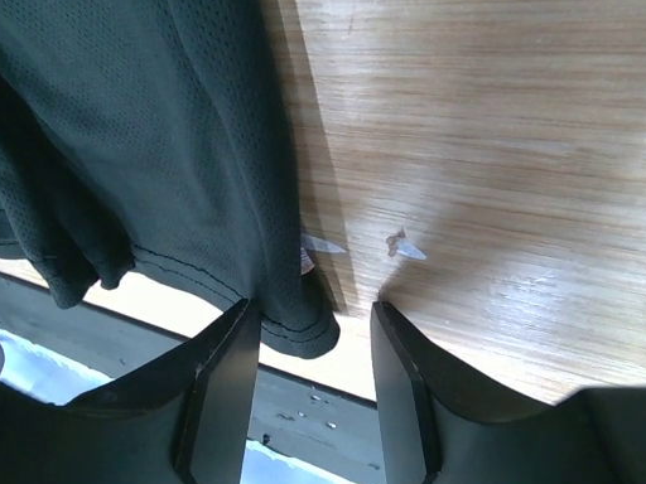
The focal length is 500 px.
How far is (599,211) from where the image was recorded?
9.3 centimetres

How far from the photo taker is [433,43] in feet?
0.28

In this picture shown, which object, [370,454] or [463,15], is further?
[370,454]

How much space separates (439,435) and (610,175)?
0.184ft

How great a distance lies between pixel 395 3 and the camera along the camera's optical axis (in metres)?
0.08

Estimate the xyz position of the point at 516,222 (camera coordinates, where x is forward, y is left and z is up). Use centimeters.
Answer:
(10.4, -4.1, 0.4)

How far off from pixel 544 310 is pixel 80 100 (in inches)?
5.29

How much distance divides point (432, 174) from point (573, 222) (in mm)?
29

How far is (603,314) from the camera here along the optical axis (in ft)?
0.37

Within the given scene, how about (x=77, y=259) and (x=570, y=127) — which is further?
(x=77, y=259)

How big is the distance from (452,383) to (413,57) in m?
0.06

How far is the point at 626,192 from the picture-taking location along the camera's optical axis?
88 mm

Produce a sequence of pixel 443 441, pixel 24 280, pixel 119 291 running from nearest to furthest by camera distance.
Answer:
pixel 443 441
pixel 119 291
pixel 24 280

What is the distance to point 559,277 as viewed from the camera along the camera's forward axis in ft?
0.36

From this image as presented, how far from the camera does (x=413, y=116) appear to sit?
9.6 centimetres

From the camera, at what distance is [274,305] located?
0.488 feet

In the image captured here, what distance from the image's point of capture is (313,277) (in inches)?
5.95

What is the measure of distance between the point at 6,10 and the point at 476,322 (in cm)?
14.5

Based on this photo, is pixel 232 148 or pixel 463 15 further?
pixel 232 148

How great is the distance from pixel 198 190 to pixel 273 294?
36mm

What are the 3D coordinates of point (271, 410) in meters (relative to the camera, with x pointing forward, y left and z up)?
(0.268, 0.028, -0.092)

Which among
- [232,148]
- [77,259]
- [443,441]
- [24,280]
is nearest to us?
[443,441]

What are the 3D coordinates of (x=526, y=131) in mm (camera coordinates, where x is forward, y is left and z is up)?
(88, -36, 20)
